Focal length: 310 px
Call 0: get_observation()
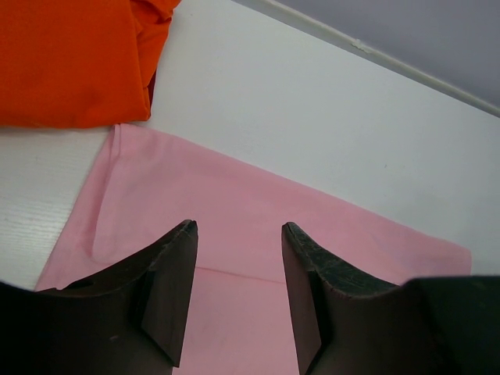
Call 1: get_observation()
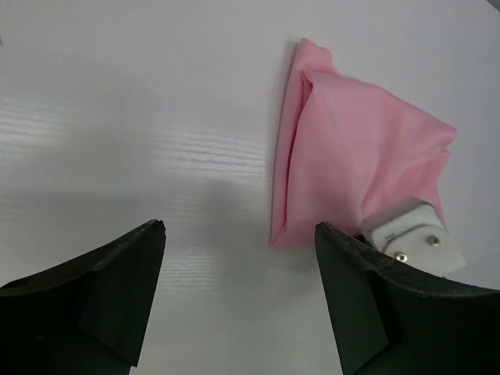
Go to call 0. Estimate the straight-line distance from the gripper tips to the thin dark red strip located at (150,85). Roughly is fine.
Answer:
Around 11 inches
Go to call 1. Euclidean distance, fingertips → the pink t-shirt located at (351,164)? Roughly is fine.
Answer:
Around 7 inches
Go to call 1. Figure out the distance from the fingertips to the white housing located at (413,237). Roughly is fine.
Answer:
Around 4 inches
